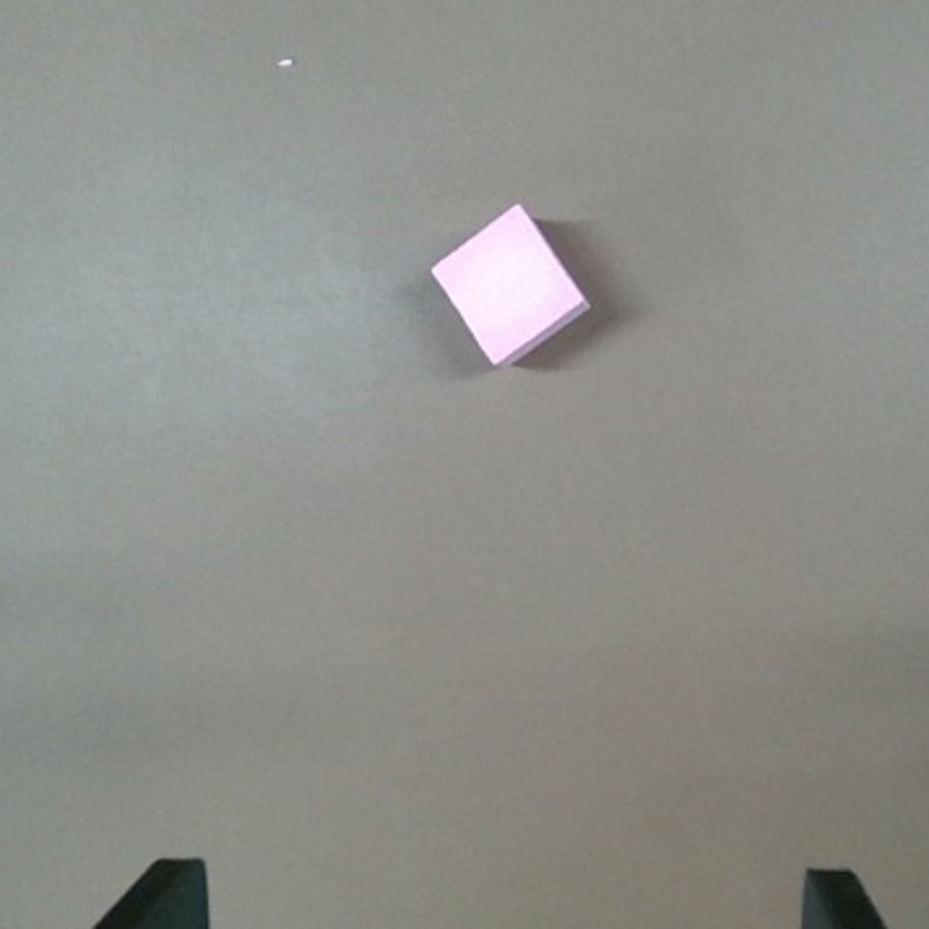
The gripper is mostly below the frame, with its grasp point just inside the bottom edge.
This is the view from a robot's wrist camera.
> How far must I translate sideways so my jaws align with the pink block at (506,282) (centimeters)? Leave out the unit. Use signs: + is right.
-2.4
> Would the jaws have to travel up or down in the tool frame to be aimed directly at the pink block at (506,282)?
up
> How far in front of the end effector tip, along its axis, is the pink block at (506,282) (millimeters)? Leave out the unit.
389
